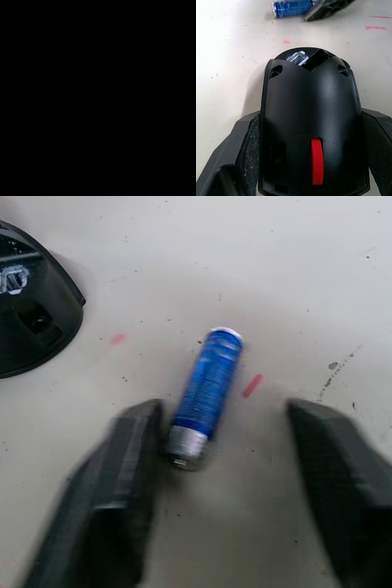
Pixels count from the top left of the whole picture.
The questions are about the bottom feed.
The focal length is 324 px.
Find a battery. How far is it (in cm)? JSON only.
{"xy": [206, 393], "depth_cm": 9.9}
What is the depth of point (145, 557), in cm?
7.5
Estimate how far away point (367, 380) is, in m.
0.108
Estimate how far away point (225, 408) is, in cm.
10.4
